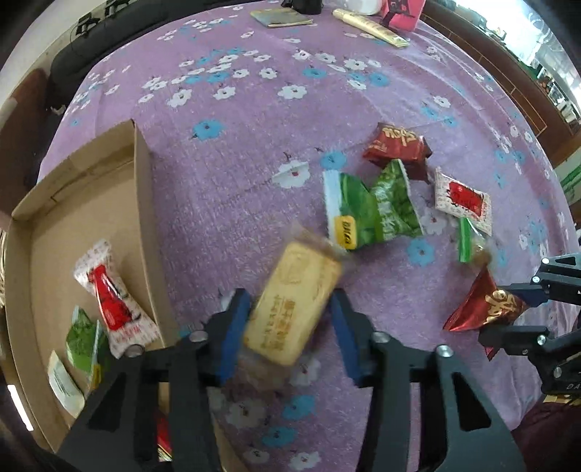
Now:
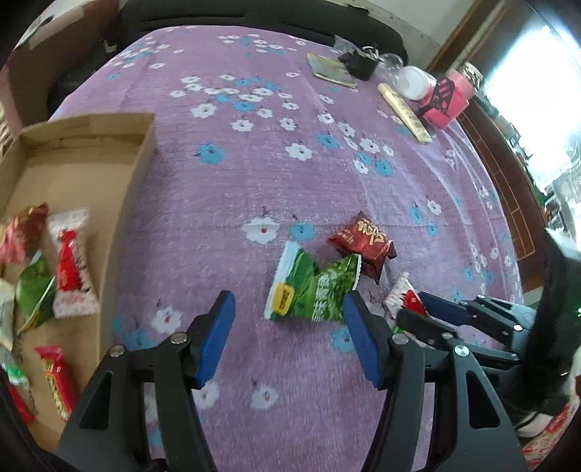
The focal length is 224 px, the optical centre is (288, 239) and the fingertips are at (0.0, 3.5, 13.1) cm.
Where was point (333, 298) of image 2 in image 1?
[395, 211]
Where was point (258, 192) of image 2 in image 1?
[272, 141]
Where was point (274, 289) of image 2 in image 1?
[332, 226]
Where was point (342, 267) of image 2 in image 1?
[389, 176]
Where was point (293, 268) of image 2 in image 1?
[343, 195]
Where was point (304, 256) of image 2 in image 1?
[349, 178]
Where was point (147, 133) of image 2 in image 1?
[135, 139]
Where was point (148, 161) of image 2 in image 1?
[148, 166]
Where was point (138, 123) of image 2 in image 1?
[122, 135]
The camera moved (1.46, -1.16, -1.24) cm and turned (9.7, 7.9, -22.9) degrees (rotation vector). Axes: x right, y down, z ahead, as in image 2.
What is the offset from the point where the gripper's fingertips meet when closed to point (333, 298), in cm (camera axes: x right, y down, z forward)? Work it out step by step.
Same point in image 1: (395, 211)
Lens distortion: too large to triangulate
Depth ≈ 13.3 cm
Right of the camera ≈ 2.8 cm
Down from the camera ≈ 3.7 cm
From the fingertips = (right, down, depth) - fingertips = (2.8, 3.7, 13.3) - (0.0, 3.5, 13.1) = (2.8, 0.2, 0.2) cm
If I closed now, would that point be between the fingertips? maybe
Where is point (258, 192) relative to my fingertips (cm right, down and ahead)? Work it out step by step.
Same point in image 1: (272, 141)
Lens distortion: too large to triangulate
Depth ≈ 17.8 cm
Right of the camera = (x - centre x) * depth / focal length = (258 - 288) * 17.8 / 224 = -2.4 cm
Down from the camera = (y - centre y) * depth / focal length = (192 - 239) * 17.8 / 224 = -3.7 cm
From the fingertips = (right, down, depth) - fingertips = (-2.4, -3.7, 17.8) - (0.0, 3.5, 13.1) = (-2.4, -7.2, 4.7) cm
If I closed now, would that point be between the fingertips? no
